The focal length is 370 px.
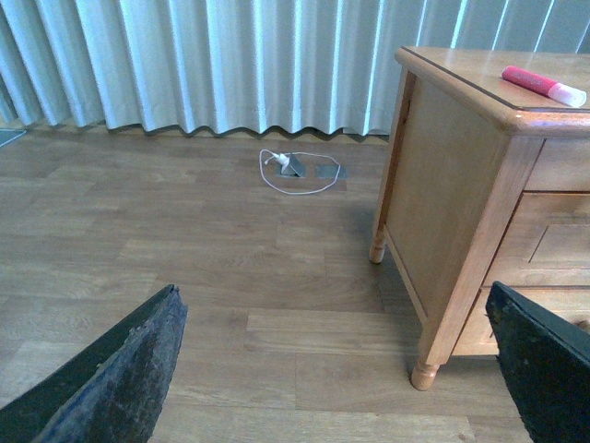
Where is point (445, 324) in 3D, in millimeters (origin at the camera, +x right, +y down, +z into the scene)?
(229, 148, 555)

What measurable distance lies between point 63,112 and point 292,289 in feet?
4.827

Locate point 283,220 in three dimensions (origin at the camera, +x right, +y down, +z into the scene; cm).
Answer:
(-3.5, -2.1, 115.1)

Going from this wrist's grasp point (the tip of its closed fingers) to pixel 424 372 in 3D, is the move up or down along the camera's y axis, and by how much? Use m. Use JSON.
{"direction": "down", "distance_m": 0.237}

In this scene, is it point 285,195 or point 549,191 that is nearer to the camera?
point 549,191

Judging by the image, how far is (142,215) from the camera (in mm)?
1144

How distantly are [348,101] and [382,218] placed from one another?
0.913m

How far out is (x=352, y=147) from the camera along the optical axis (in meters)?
1.667

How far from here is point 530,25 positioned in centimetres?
138.9

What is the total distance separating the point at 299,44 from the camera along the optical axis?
1.454 metres

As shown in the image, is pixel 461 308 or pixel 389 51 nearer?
pixel 461 308

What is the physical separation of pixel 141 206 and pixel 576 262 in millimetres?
1129

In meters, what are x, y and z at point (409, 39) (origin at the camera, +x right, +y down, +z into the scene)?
(0.455, -0.743, 1.447)

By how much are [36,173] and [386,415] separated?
56.82 inches

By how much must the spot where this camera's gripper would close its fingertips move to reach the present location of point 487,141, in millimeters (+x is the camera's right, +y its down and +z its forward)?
(211, -116, 318)

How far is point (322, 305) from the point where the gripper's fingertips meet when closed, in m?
0.771

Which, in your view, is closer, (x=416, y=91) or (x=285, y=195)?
(x=416, y=91)

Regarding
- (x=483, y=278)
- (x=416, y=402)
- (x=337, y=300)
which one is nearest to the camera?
(x=483, y=278)

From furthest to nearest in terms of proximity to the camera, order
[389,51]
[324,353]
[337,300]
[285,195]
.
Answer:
[389,51], [285,195], [337,300], [324,353]

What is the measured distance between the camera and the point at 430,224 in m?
0.607

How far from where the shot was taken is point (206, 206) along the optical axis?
1.205 metres

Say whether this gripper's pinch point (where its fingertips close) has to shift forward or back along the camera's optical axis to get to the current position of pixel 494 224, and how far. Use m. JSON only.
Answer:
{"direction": "forward", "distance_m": 0.344}

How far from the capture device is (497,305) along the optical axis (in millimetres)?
95

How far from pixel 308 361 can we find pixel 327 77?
120.4 centimetres

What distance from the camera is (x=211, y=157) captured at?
1534 millimetres

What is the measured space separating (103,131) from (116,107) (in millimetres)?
191

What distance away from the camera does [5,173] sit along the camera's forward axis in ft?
4.483
